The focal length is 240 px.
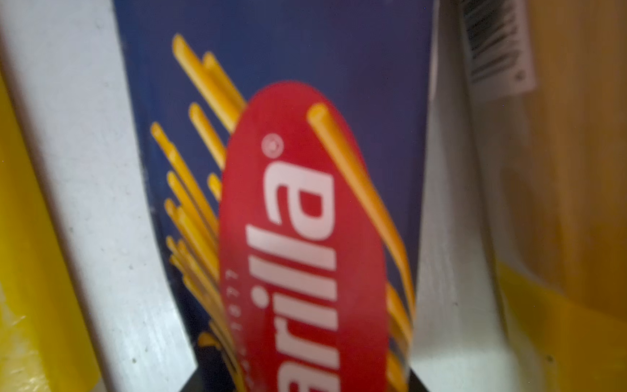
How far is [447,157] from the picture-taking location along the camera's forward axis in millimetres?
90

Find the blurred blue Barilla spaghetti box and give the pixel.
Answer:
[284, 77]

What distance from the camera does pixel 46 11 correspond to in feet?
0.256

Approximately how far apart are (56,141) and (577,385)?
176 mm

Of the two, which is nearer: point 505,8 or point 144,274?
point 505,8

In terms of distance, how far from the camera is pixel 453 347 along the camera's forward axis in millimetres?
104

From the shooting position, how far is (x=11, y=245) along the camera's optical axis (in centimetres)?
7.8

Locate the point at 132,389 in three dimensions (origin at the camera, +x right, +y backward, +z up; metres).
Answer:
(-0.084, -0.106, -0.084)

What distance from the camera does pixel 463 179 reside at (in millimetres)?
91

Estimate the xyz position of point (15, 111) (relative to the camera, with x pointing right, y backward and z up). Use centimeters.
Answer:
(-11.0, -8.3, 2.9)

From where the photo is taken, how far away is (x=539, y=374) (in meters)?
0.076

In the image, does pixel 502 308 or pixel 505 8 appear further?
pixel 502 308

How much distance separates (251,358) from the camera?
51 mm

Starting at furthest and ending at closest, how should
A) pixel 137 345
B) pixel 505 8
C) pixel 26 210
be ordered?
pixel 137 345 → pixel 26 210 → pixel 505 8

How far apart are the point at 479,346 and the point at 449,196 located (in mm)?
61

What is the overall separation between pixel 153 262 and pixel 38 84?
0.073 meters

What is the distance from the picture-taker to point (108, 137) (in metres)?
0.085

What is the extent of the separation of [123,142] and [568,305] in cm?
14.0
